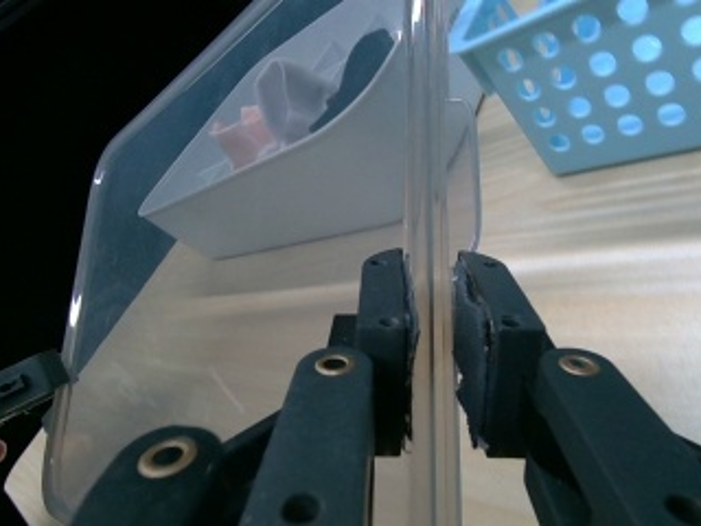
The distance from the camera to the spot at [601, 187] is 8.0 inches.
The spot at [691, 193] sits 6.7 inches from the camera.
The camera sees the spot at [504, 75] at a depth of 7.4 inches.
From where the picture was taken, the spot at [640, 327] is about 6.0 inches away.
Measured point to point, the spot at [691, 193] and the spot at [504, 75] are 3.4 inches apart.
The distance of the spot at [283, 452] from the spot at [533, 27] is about 6.6 inches.
